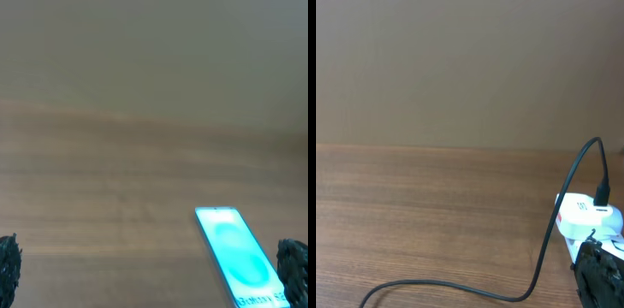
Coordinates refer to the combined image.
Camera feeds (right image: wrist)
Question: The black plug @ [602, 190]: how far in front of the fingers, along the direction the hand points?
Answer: 8.2 inches

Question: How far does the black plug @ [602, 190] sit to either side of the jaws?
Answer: 7.5 inches right

